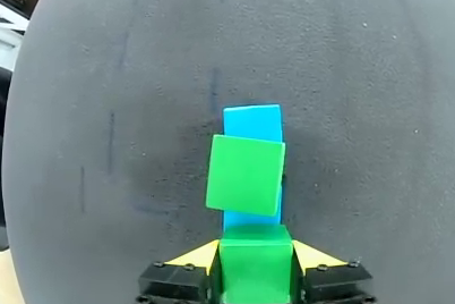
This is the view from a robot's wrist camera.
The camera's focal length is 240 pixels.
Please check if the green cube @ [246, 166]'s width goes beyond 7 cm. Return JSON. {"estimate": false}
How far from the camera would you say the green cube @ [246, 166] is in cm? Return JSON. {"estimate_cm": 9.6}
